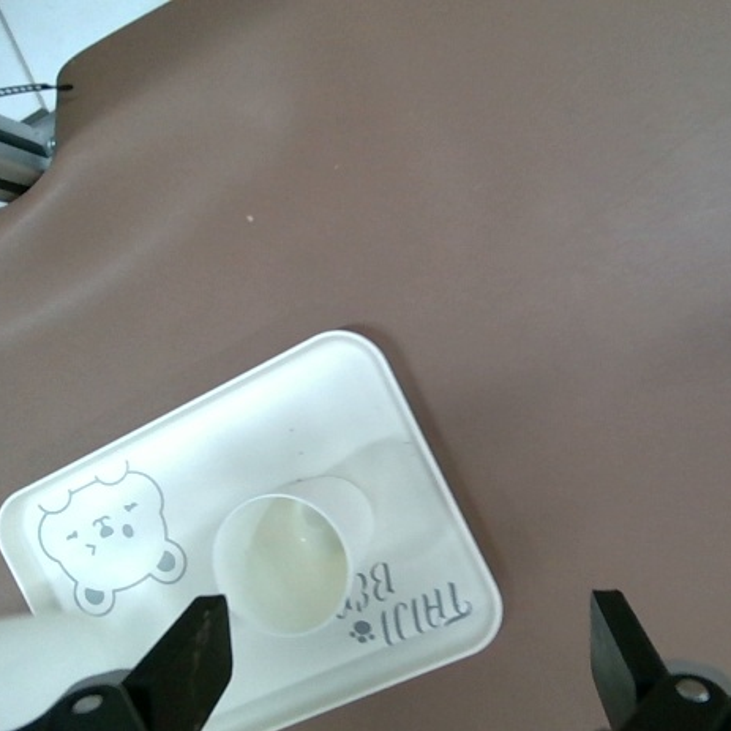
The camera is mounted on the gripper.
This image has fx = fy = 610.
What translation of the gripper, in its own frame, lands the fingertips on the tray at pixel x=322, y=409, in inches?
2.7 left, then 0.6 up, then 9.1 forward
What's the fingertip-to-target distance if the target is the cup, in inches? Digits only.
9.5
